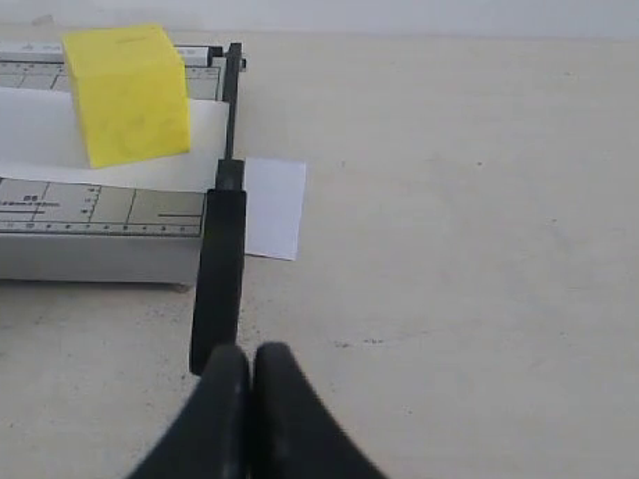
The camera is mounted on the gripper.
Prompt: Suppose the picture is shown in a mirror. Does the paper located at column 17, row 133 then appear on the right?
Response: yes

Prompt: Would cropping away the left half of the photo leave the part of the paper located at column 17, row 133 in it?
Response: no

